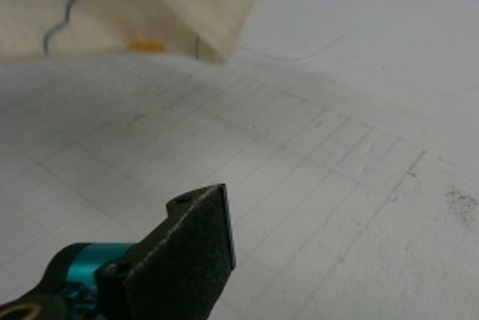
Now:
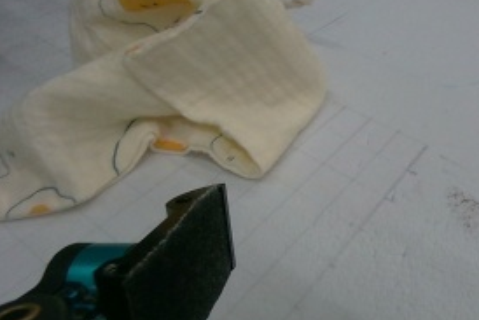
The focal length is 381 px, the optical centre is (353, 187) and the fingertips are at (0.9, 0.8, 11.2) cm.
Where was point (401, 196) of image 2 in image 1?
[402, 196]
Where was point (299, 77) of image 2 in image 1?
[305, 95]
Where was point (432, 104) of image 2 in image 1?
[429, 111]
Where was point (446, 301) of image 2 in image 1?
[446, 288]
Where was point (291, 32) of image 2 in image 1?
[295, 53]
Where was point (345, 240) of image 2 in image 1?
[353, 237]
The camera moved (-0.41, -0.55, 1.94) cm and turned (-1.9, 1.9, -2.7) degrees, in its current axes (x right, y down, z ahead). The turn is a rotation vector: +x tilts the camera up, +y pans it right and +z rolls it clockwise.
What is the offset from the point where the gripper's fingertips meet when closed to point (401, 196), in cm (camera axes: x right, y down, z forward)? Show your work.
Match in image 1: (402, 196)
Lens distortion: small
Corrected for the turn = (402, 196) rotated by (1.9, -1.9, 2.7) degrees = (389, 185)
Disparity in x = 389 - 401 = -12 px
Pixels from centre = 389 - 353 = 36 px
Depth = (focal length * move right - pixels from centre * move ahead) / disparity = (381 * (-0.41) - 36 * 1.94) / (-12) = (-156.21 - 69.84) / (-12) = -226.05 / (-12) = 18.8 cm
Right of the camera = (x - centre x) * depth / focal length = (401 - 353) * 18.8 / 381 = 2.4 cm
Down from the camera = (y - centre y) * depth / focal length = (196 - 187) * 18.8 / 381 = 0.4 cm
From the fingertips = (right, down, depth) - fingertips = (2.4, 0.4, 18.8) - (0.9, 0.8, 11.2) = (1.5, -0.4, 7.6) cm
Is that point where the fingertips would close? no
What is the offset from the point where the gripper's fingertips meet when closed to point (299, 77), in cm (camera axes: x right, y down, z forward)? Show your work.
Match in image 1: (305, 95)
Lens distortion: small
Corrected for the turn = (305, 95) rotated by (1.9, -1.9, 2.7) degrees = (296, 79)
Disparity in x = 296 - 299 = -3 px, too small to triangulate
Depth by eye ≈ 22.2 cm
Right of the camera = (x - centre x) * depth / focal length = (299 - 353) * 22.2 / 381 = -3.1 cm
Down from the camera = (y - centre y) * depth / focal length = (77 - 187) * 22.2 / 381 = -6.4 cm
From the fingertips = (right, down, depth) - fingertips = (-3.1, -6.4, 22.2) - (0.9, 0.8, 11.2) = (-4.0, -7.2, 11.0) cm
Is that point where the fingertips would close? no
